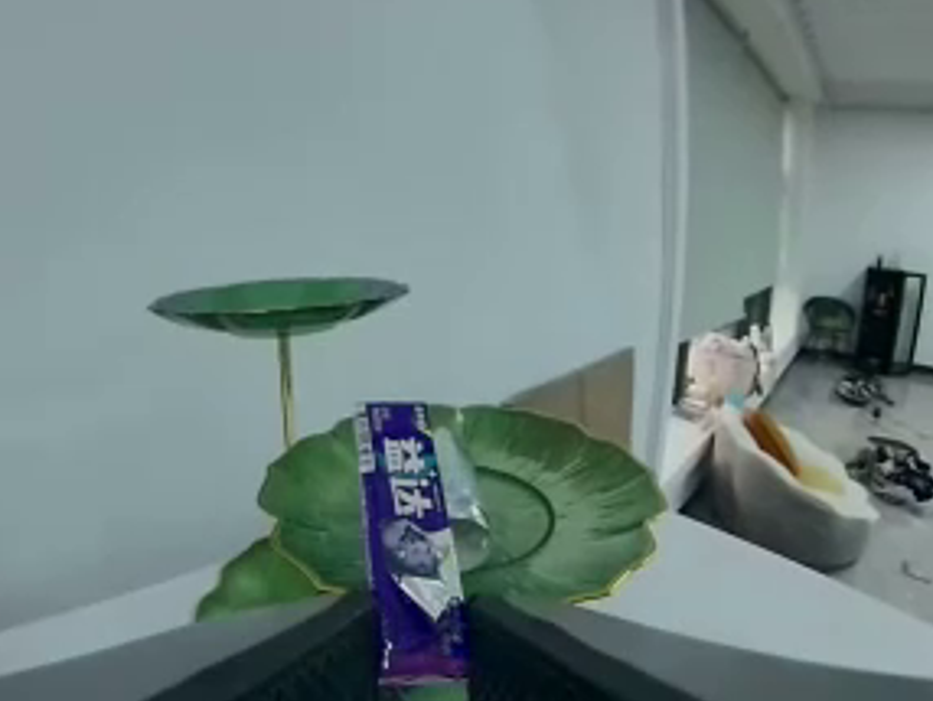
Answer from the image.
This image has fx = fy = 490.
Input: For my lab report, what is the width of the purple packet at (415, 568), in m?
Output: 0.021
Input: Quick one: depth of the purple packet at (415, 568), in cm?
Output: 11.2
